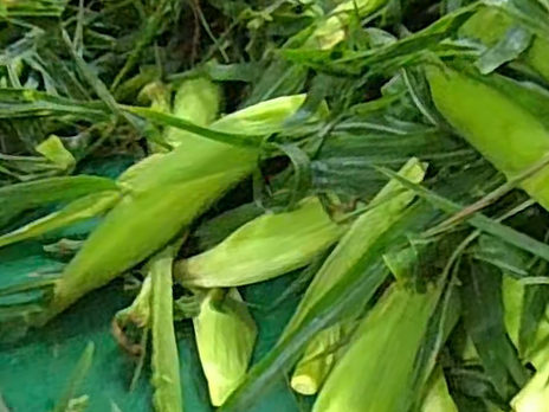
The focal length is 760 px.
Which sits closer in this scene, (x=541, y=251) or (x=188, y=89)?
(x=541, y=251)

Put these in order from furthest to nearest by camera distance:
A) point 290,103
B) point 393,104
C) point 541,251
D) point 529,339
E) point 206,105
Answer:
point 206,105, point 290,103, point 393,104, point 529,339, point 541,251

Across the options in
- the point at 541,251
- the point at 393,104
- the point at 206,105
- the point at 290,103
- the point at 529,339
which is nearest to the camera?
the point at 541,251

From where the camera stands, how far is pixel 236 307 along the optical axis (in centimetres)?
63.7

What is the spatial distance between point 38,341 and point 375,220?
0.297m

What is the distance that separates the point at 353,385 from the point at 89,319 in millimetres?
255

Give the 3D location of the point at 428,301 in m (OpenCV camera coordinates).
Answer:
(0.104, 0.064, 0.511)

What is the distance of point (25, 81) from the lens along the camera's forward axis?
33.66 inches

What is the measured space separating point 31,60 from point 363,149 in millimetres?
459

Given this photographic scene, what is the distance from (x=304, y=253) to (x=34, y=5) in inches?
19.14

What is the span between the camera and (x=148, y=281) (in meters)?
0.626

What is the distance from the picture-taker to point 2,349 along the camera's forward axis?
2.047 feet

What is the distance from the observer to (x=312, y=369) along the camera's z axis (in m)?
0.549

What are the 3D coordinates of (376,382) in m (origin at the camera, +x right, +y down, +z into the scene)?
(0.067, 0.117, 0.499)

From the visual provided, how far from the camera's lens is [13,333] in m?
0.637

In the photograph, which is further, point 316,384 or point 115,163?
point 115,163

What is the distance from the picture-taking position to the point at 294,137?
24.08 inches

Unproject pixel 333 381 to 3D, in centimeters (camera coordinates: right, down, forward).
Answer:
(4.0, 12.0, 51.6)

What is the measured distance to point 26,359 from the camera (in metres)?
0.619

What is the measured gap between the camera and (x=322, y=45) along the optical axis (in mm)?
672

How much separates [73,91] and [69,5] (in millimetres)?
128

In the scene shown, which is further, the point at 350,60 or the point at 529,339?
the point at 350,60

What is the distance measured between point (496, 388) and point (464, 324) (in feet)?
0.177
